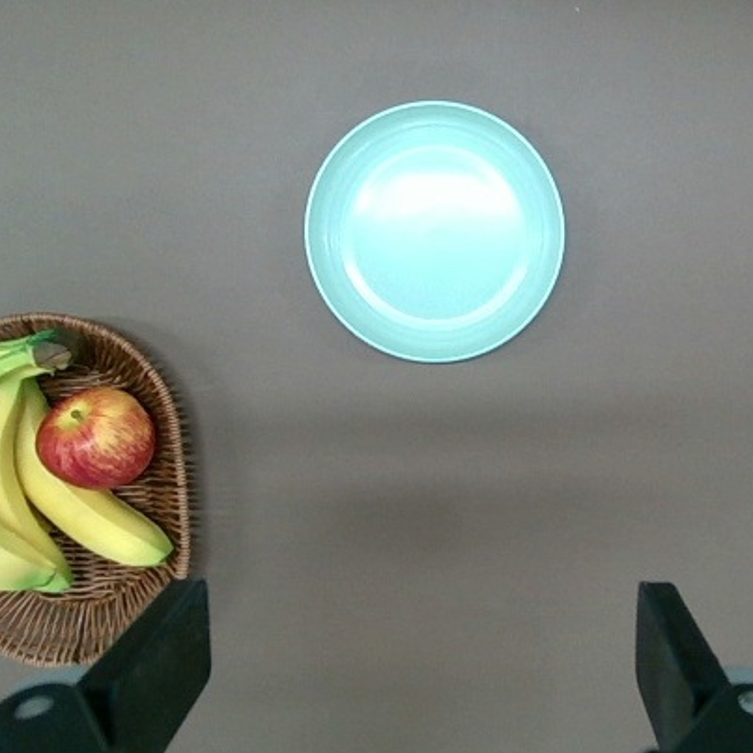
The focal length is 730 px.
<question>To set a cup down right next to the red apple at (98, 432), which side of the image should it go on, right or left?</question>
<answer>left</answer>
<question>For the red apple at (98, 432) to switch to the other side of the gripper, must it move left or right in the camera's view?</question>
<answer>right</answer>
